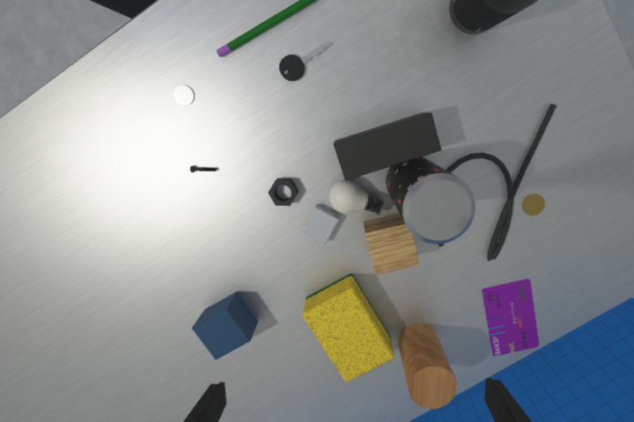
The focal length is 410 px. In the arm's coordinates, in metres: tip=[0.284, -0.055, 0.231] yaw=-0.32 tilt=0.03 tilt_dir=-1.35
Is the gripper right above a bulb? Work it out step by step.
Bulb: pixel (353, 199)
Going straight down, the gripper lands at: (348, 209)
Error right in the image: about 0.005 m
Error up in the image: about 0.010 m
Image right, in the arm's axes = (cos(yaw), sin(yaw)) = (cos(-0.32), sin(-0.32)) = (0.949, -0.315)
Image up, in the arm's axes = (-sin(yaw), cos(yaw)) = (0.315, 0.949)
Move = error right * image right + error up * image up = 0.005 * (0.949, -0.315) + 0.010 * (0.315, 0.949) = (0.008, 0.008) m
Goal = tip + move = (0.284, -0.055) + (0.008, 0.008) = (0.292, -0.047) m
Distance to move = sqrt(0.008^2 + 0.008^2) = 0.011 m
Lined up (within 0.02 m)? 0.011 < 0.02, so yes
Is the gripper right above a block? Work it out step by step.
Block: pixel (320, 224)
Going straight down, the gripper lands at: (348, 209)
Error right in the image: about -0.028 m
Error up in the image: about -0.019 m
Image right, in the arm's axes = (cos(yaw), sin(yaw)) = (cos(-0.32), sin(-0.32)) = (0.949, -0.315)
Image up, in the arm's axes = (-sin(yaw), cos(yaw)) = (0.315, 0.949)
Move = error right * image right + error up * image up = -0.028 * (0.949, -0.315) + (-0.019) * (0.315, 0.949) = (-0.033, -0.009) m
Goal = tip + move = (0.284, -0.055) + (-0.033, -0.009) = (0.251, -0.064) m
Distance to move = sqrt((-0.033)^2 + (-0.009)^2) = 0.034 m
Lined up (within 0.02 m)? 0.034 >= 0.02, so no
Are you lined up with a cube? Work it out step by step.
Cube: pixel (390, 243)
Going straight down, the gripper lands at: (348, 209)
Error right in the image: about 0.039 m
Error up in the image: about -0.031 m
Image right, in the arm's axes = (cos(yaw), sin(yaw)) = (cos(-0.32), sin(-0.32)) = (0.949, -0.315)
Image up, in the arm's axes = (-sin(yaw), cos(yaw)) = (0.315, 0.949)
Move = error right * image right + error up * image up = 0.039 * (0.949, -0.315) + (-0.031) * (0.315, 0.949) = (0.027, -0.042) m
Goal = tip + move = (0.284, -0.055) + (0.027, -0.042) = (0.311, -0.097) m
Distance to move = sqrt(0.027^2 + (-0.042)^2) = 0.050 m
Lined up (within 0.02 m)? 0.050 >= 0.02, so no
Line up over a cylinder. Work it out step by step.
Cylinder: pixel (426, 367)
Going straight down, the gripper lands at: (348, 209)
Error right in the image: about 0.070 m
Error up in the image: about -0.140 m
Image right, in the arm's axes = (cos(yaw), sin(yaw)) = (cos(-0.32), sin(-0.32)) = (0.949, -0.315)
Image up, in the arm's axes = (-sin(yaw), cos(yaw)) = (0.315, 0.949)
Move = error right * image right + error up * image up = 0.070 * (0.949, -0.315) + (-0.140) * (0.315, 0.949) = (0.022, -0.155) m
Goal = tip + move = (0.284, -0.055) + (0.022, -0.155) = (0.306, -0.210) m
Distance to move = sqrt(0.022^2 + (-0.155)^2) = 0.157 m
Lined up before moving (within 0.02 m)? 0.157 >= 0.02, so no
